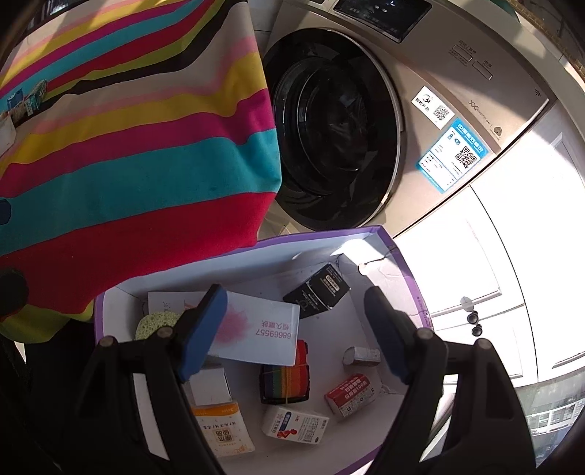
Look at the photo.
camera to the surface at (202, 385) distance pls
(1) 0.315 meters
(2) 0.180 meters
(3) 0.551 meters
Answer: 2
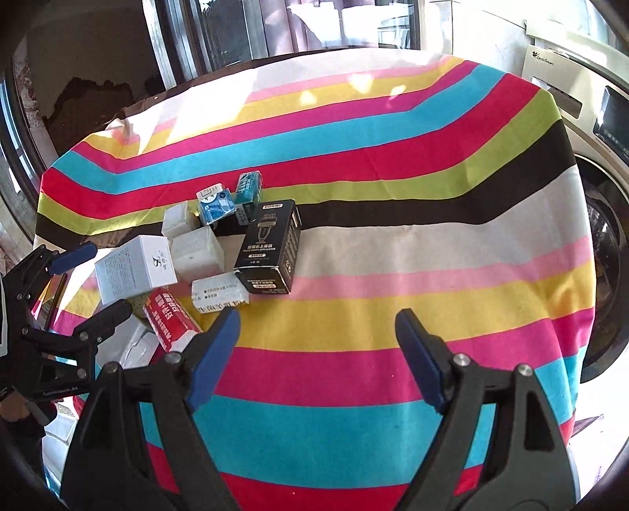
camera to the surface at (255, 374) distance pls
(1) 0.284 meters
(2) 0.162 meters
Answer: 2
